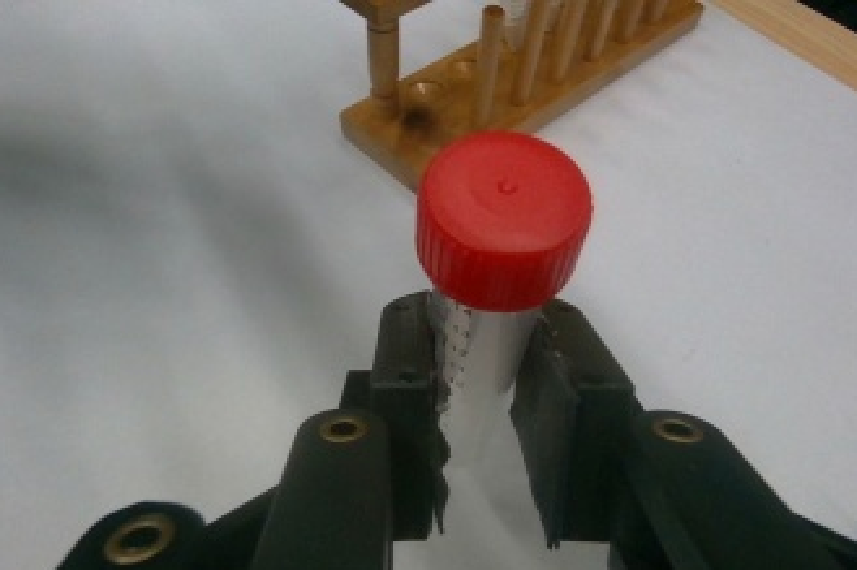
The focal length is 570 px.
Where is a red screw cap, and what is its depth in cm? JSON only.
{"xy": [504, 191], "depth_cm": 5.3}
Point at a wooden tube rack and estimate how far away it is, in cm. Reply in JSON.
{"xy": [399, 136], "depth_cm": 27.9}
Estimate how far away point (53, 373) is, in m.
0.218
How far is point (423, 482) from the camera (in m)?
0.079
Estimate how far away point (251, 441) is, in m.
0.206
